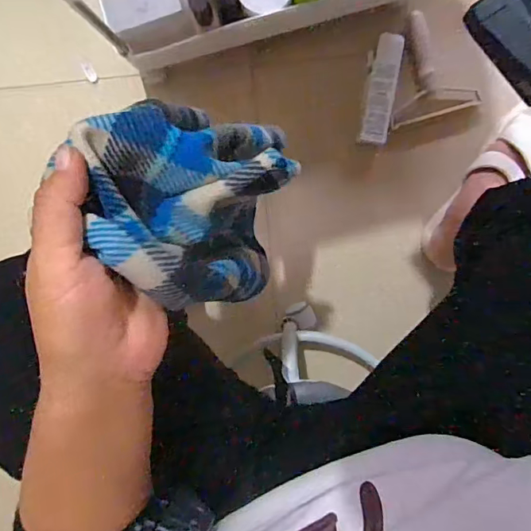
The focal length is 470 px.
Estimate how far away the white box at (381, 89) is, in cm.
69.1
